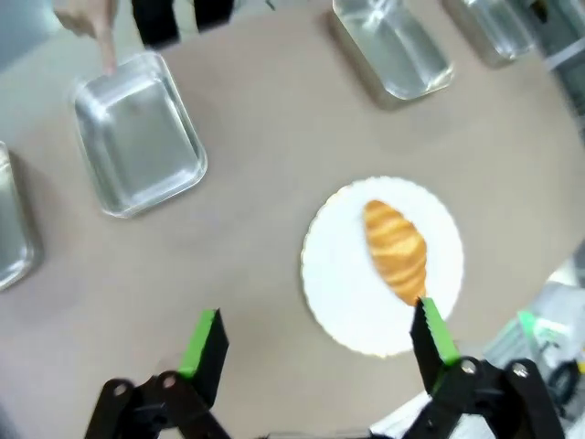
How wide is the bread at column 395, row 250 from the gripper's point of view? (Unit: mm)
68 mm.
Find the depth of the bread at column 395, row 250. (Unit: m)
0.37 m.
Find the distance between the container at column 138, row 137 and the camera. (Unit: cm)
38 cm.
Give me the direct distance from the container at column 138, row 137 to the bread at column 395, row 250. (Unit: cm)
34 cm.
